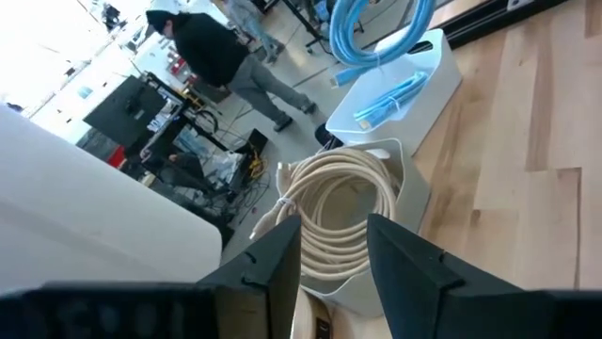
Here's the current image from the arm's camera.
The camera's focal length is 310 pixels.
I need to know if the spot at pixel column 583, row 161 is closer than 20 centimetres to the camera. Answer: no
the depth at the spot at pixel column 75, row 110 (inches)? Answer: Depth: 151.0 inches.
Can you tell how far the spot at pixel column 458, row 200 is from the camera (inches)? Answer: Roughly 13.4 inches.
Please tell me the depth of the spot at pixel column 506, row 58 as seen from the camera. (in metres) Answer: Depth: 0.417 metres.
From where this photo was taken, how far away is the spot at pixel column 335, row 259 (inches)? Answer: Close to 13.5 inches.
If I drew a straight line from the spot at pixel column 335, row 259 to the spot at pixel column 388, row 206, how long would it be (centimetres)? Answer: approx 8.8 centimetres
